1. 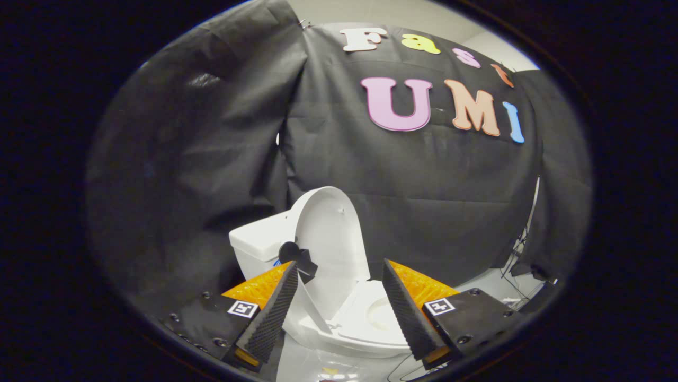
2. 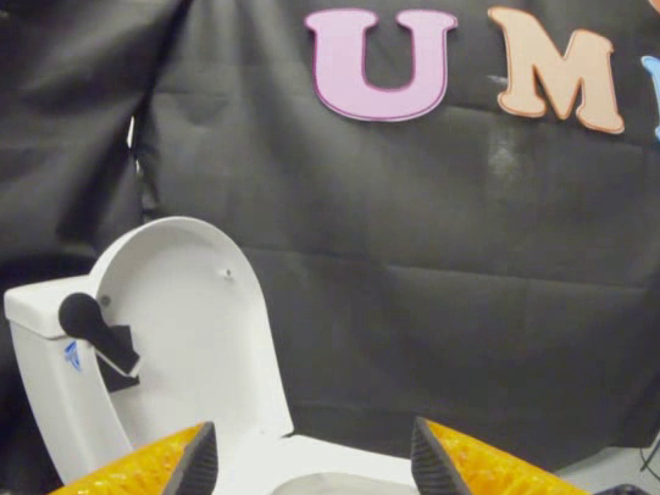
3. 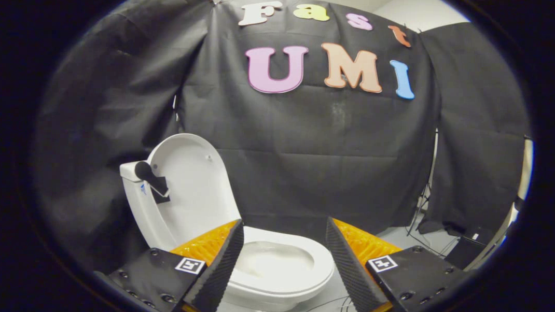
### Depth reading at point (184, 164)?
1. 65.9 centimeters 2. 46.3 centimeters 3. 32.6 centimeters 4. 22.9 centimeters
2.

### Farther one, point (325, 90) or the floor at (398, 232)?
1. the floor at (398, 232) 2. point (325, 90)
1.

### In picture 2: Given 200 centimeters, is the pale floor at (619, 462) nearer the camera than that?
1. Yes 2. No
1.

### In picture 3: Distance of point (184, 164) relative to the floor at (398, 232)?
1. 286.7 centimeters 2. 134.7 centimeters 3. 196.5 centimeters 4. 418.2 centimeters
2.

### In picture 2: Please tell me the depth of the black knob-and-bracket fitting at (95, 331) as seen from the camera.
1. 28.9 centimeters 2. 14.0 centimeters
1.

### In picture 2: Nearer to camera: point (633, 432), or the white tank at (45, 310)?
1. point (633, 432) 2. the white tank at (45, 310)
2.

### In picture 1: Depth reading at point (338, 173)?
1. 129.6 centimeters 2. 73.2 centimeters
2.

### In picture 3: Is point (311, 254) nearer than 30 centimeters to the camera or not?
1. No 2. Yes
1.

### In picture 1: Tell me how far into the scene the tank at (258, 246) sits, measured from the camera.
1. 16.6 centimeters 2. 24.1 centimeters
2.

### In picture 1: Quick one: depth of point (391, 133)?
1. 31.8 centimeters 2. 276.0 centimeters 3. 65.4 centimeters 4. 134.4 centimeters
3.

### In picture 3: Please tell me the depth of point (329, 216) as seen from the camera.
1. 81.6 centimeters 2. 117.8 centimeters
1.

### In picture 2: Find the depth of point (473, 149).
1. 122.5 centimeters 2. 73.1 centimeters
2.

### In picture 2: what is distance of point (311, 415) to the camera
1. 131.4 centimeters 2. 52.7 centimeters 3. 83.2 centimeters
3.

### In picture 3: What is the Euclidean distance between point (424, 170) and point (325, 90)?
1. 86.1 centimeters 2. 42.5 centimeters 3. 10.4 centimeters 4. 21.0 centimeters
1.

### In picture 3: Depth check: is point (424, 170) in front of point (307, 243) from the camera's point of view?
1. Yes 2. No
2.

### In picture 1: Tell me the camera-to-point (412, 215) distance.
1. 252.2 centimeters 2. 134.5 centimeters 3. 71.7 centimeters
3.

